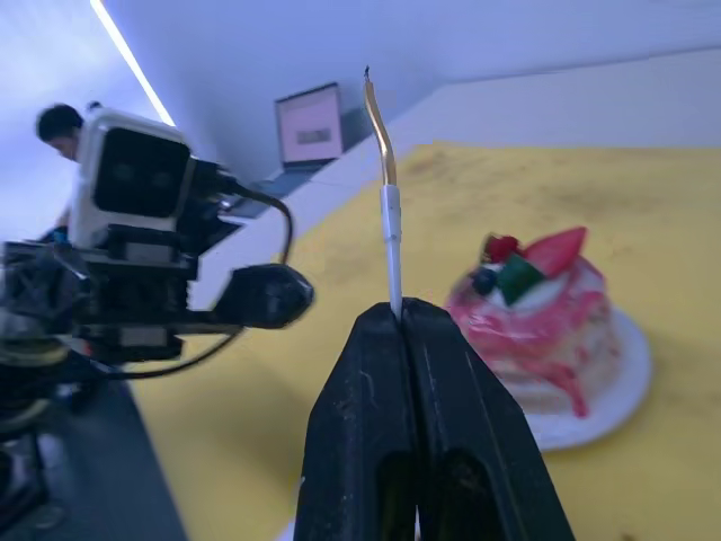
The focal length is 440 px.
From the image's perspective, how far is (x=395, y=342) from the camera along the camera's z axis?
7.6 cm

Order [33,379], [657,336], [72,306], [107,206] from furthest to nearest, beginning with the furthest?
[33,379] → [657,336] → [107,206] → [72,306]

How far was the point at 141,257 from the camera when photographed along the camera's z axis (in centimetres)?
20.8

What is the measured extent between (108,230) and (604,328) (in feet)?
0.833

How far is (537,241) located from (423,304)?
0.156 meters

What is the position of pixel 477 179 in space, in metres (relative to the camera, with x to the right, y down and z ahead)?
(0.130, -0.099, 0.496)

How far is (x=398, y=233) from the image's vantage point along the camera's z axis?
0.345 feet

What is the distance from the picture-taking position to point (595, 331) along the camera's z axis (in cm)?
22.6

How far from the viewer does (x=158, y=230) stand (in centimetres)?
22.0

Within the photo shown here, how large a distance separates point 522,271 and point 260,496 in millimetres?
206

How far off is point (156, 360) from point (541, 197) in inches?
13.91

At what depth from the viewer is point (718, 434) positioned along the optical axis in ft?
0.655

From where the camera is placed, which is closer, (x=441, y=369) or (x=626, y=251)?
(x=441, y=369)

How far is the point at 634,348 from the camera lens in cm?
24.2

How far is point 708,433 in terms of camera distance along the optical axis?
7.94 inches

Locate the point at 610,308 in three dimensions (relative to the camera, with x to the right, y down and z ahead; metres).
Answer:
(0.133, 0.022, 0.234)

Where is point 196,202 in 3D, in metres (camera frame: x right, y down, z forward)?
(-0.091, -0.036, 0.240)

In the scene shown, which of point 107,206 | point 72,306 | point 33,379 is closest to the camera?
point 72,306

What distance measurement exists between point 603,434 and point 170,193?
25.4cm

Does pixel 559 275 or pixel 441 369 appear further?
pixel 559 275

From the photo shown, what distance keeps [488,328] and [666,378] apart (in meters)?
0.102

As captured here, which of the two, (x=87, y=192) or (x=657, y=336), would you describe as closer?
(x=87, y=192)

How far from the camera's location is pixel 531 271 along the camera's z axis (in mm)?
218
